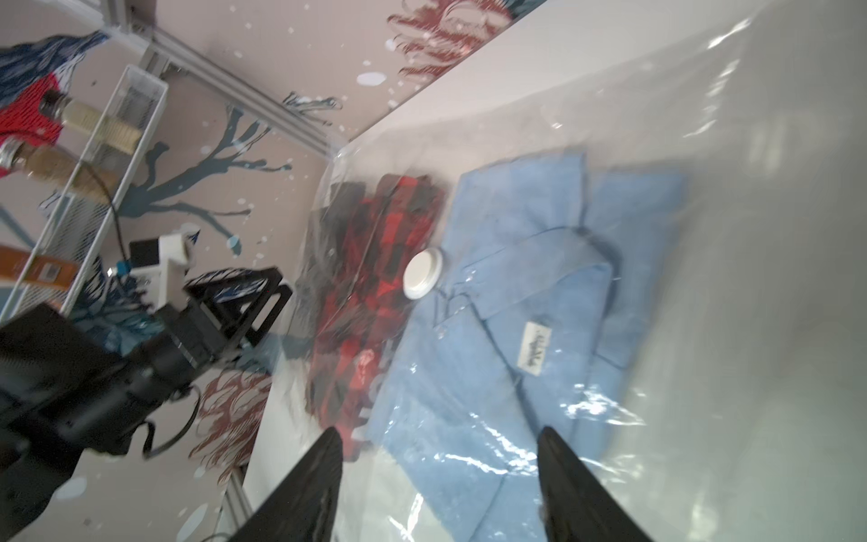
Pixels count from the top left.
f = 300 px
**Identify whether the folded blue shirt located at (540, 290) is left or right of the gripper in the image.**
Right, no doubt.

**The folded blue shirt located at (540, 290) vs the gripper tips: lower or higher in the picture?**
The folded blue shirt located at (540, 290) is higher in the picture.

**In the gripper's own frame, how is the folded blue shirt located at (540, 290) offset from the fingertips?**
The gripper should go 7.9 centimeters to the right, 2.6 centimeters down and 13.3 centimeters forward.

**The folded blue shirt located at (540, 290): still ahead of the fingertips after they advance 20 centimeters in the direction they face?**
No

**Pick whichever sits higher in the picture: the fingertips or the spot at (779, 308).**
In the picture, the spot at (779, 308) appears higher than the fingertips.

